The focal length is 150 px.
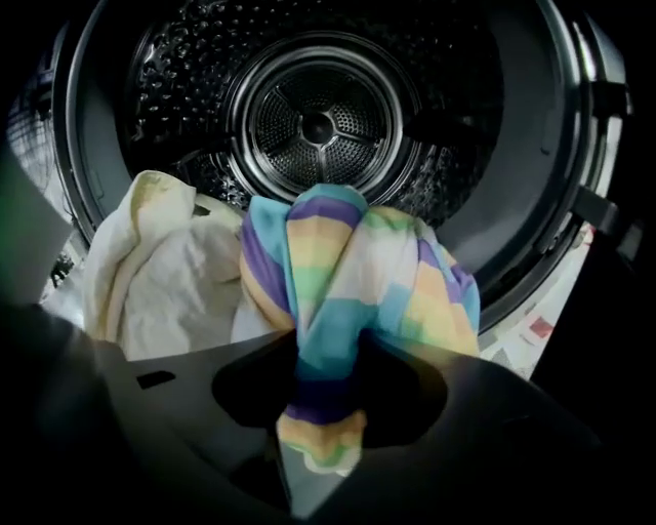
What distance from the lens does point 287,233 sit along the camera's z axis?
0.101 metres

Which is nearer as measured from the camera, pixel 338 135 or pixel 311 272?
pixel 311 272

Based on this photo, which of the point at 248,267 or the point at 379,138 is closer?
the point at 248,267

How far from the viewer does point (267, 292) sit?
0.330 ft

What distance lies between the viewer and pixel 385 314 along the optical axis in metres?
0.093

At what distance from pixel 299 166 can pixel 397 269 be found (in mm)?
476

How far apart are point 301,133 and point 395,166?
11.45 inches

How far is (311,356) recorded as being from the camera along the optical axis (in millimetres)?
79

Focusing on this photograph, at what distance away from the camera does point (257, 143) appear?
382 millimetres

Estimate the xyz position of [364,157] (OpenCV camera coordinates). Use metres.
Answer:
(0.105, -0.303, 0.414)

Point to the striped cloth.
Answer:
(353, 272)

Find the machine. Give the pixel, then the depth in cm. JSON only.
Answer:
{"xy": [306, 123], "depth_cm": 36.4}

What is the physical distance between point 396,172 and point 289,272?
0.455 meters

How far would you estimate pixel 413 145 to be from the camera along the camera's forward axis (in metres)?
0.332

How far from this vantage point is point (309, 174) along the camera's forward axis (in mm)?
457

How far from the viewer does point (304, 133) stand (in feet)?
1.255

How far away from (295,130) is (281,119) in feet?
0.184

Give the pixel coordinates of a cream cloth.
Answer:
[165,276]

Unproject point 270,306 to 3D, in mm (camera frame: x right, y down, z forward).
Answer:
(-41, 33, 101)

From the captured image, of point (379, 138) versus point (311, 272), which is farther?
point (379, 138)
